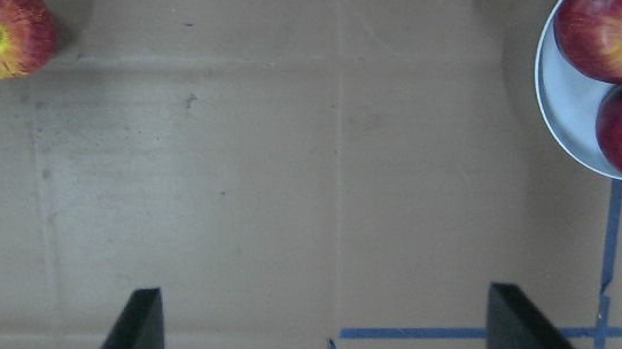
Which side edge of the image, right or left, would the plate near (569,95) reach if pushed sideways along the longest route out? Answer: Left.
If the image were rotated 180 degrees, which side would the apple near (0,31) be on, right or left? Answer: Right.
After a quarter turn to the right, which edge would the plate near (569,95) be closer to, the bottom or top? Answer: Bottom.
